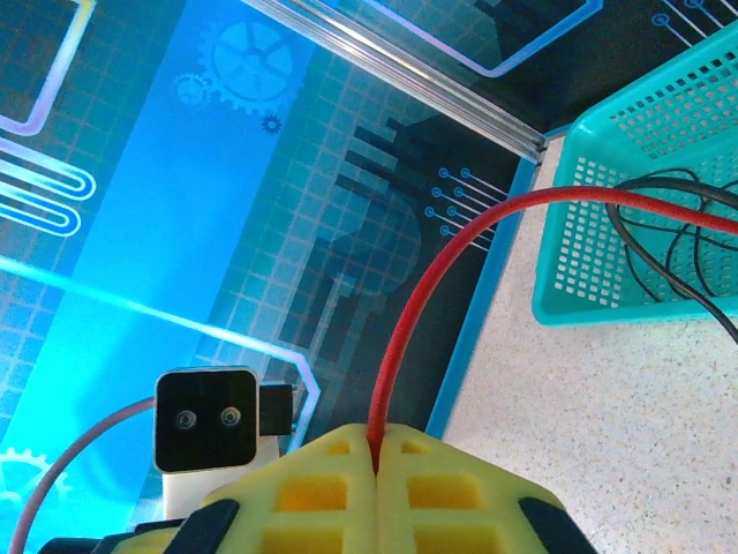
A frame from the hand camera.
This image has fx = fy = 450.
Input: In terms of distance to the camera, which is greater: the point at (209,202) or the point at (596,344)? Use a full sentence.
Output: Between the point at (209,202) and the point at (596,344), the greater distance from the camera belongs to the point at (209,202).
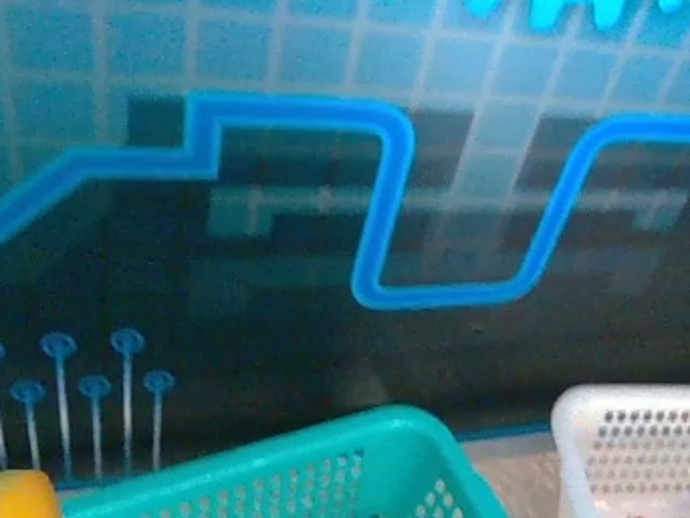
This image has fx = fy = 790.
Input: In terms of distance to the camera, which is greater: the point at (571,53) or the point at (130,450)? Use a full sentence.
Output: Between the point at (571,53) and the point at (130,450), the greater distance from the camera belongs to the point at (130,450).
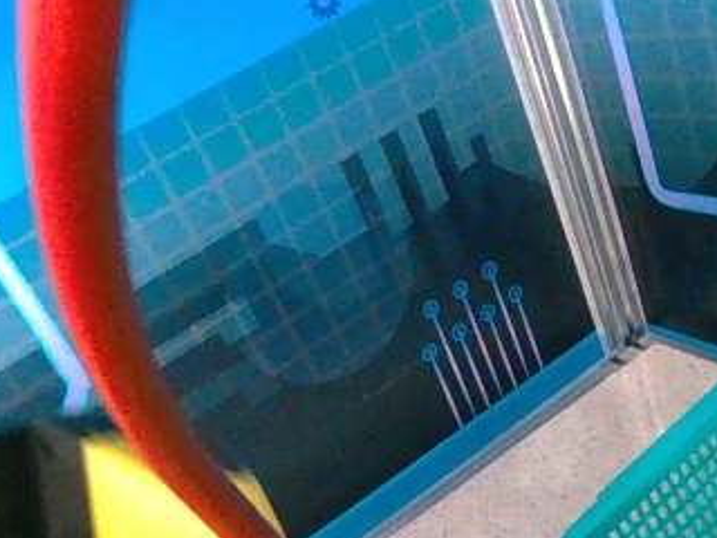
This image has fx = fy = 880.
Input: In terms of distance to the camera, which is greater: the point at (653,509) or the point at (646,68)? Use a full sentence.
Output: Between the point at (653,509) and the point at (646,68), the greater distance from the camera belongs to the point at (646,68).
